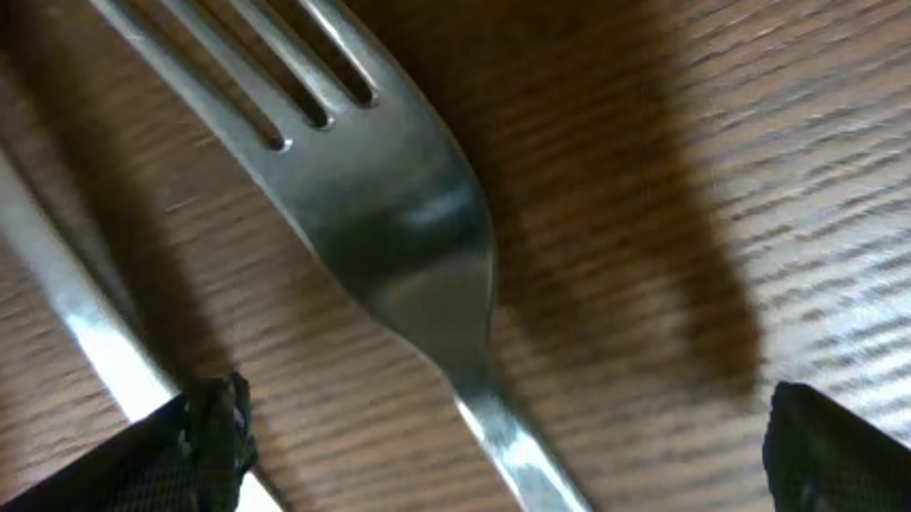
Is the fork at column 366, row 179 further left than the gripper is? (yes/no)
Yes.
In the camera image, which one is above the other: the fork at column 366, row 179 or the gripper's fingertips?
The fork at column 366, row 179.
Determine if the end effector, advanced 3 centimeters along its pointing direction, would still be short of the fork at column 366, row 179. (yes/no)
No.
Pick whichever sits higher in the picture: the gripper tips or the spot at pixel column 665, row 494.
The gripper tips.
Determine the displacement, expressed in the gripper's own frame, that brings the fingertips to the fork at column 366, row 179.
Left: 1.8 centimeters; up: 2.9 centimeters; forward: 1.4 centimeters.
